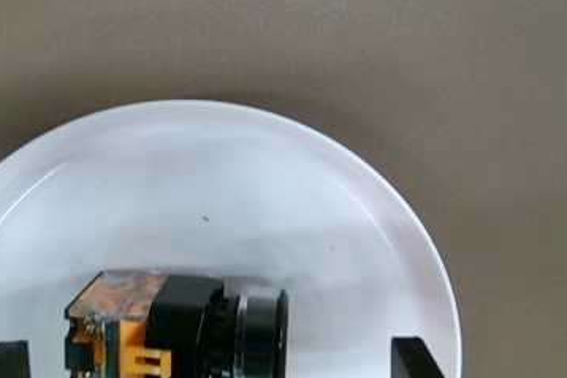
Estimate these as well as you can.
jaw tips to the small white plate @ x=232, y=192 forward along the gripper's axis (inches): 2.0
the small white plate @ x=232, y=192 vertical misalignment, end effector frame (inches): 1.3 up
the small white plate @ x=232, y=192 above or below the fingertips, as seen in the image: above
